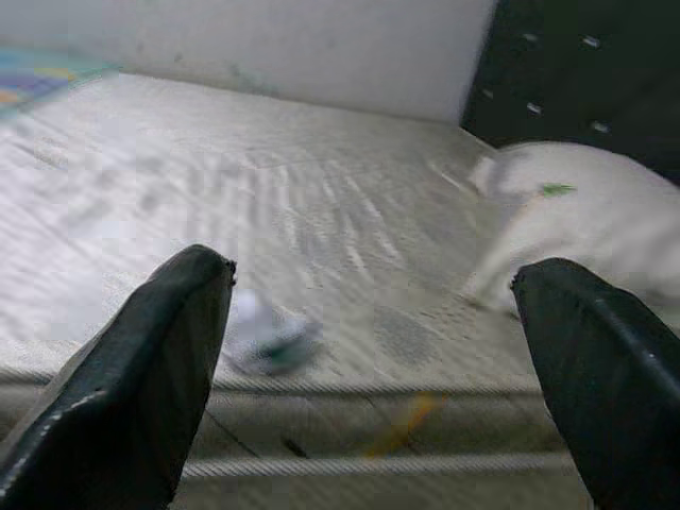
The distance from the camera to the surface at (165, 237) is 55cm.
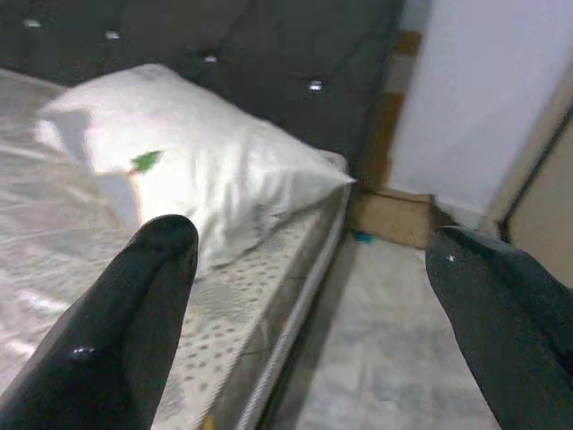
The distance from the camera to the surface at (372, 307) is 104cm.
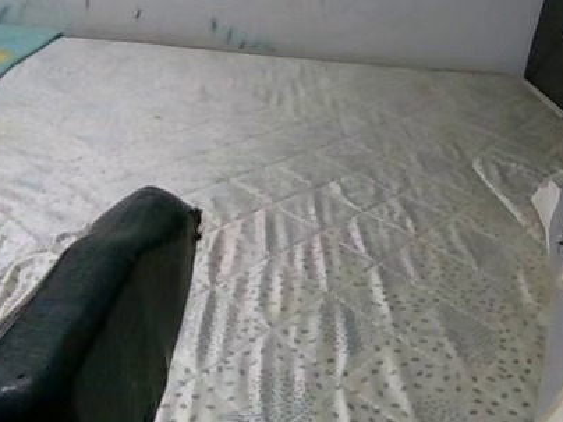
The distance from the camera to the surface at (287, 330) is 64cm.
